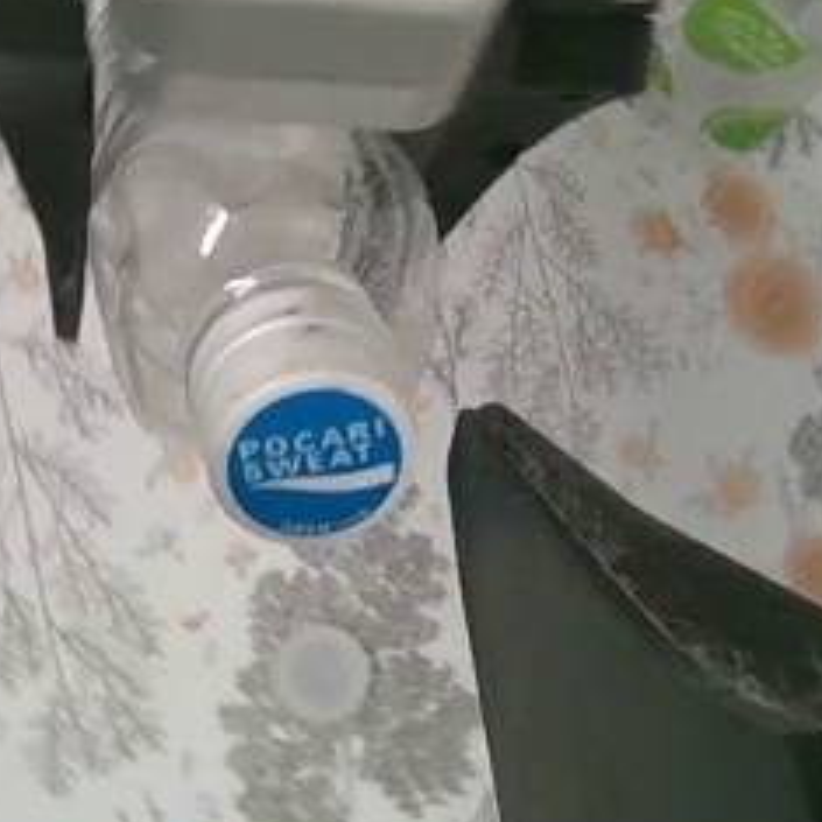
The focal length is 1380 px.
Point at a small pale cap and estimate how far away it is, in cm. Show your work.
Location: (320, 673)
Endpoints: (287, 639), (356, 708)
Apparent span = √((356 - 287)² + (708 - 639)²) = 98 px
Real span ≈ 3.2 cm
Distance from the camera = focal length × real span / apparent span = 1380 × 3.2 / 98 = 45.1 cm
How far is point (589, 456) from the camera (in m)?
0.510
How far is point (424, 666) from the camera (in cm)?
47.5
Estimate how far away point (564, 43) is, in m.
0.211
